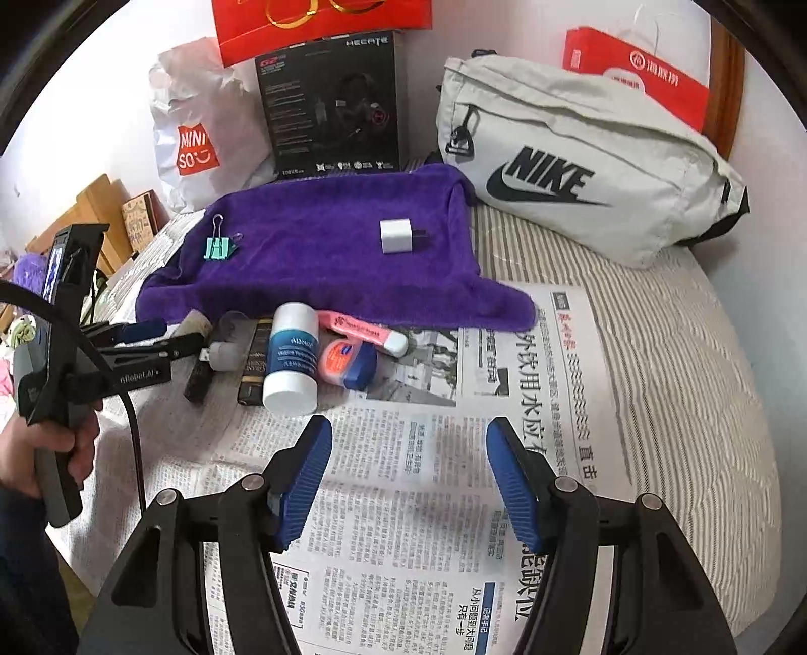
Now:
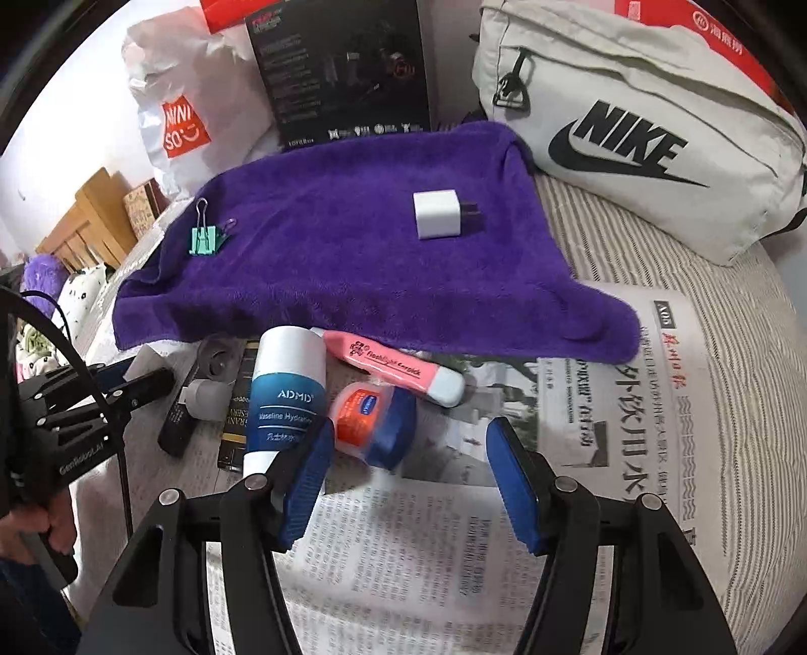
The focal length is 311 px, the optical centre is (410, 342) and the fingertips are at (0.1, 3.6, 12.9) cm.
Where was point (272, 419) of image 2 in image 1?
[286, 355]
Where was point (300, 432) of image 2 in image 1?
[305, 363]
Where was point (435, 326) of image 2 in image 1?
[390, 308]
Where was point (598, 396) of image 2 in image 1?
[501, 352]
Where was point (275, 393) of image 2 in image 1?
[288, 339]
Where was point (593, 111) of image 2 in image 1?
[520, 154]
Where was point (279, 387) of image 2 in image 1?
[291, 336]
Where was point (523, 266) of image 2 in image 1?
[453, 271]
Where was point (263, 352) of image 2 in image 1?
[278, 318]
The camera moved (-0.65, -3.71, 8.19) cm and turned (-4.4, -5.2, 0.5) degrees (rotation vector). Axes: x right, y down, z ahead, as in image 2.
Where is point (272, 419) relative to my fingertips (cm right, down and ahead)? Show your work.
In image 1: (286, 355)
Lens distortion: too large to triangulate
Depth ≈ 11.3 cm
Right of the camera ≈ -5.5 cm
Down from the camera ≈ 3.1 cm
Offset = (right, down, depth) − fingertips = (-5.5, 3.1, 11.3) − (0.1, 3.6, 12.9) = (-5.6, -0.5, -1.6) cm
Would closing now pinch that exact spot? no
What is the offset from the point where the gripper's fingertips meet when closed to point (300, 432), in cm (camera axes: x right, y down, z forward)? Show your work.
In image 1: (305, 363)
Lens distortion: small
With the camera's turn undone = (305, 363) rotated by (4.4, 5.2, -0.5) degrees = (336, 340)
Shift in y = 340 − 432 = -92 px
Pixels from centre = 340 − 342 = -2 px
Depth = (focal length × move down − pixels from centre × move ahead) / shift = (311 × (-3.71) − (-2) × 8.19) / (-92) = (-1153.81 − (-16.38)) / (-92) = -1137.43 / (-92) = 12.4 cm
Right of the camera ≈ -4.7 cm
Down from the camera ≈ 3.8 cm
Offset = (right, down, depth) − fingertips = (-4.7, 3.8, 12.4) − (0.1, 3.6, 12.9) = (-4.8, 0.2, -0.5) cm
Would closing now pinch that exact spot? maybe
